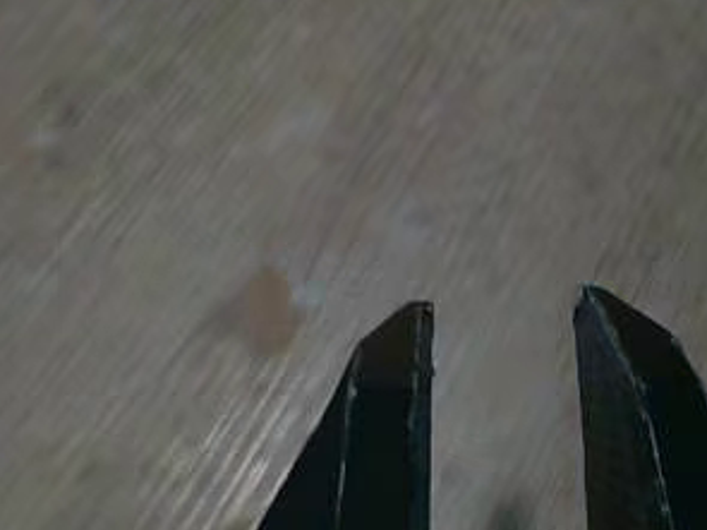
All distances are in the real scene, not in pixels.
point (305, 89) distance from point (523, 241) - 2.2 in
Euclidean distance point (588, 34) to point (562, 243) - 2.0 in
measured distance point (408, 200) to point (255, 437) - 2.2 in
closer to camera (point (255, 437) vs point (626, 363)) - point (626, 363)
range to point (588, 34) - 8.3 in
